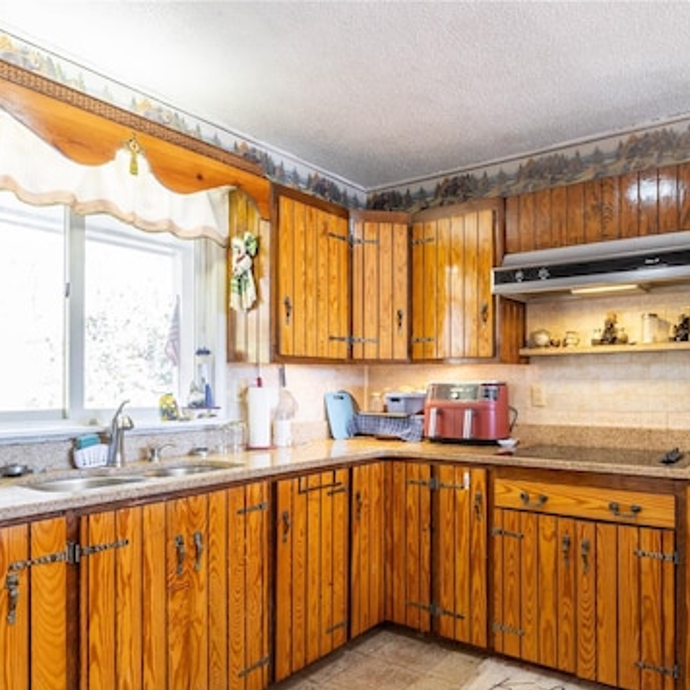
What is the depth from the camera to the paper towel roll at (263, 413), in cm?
290.2
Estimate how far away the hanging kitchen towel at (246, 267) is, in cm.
278.3
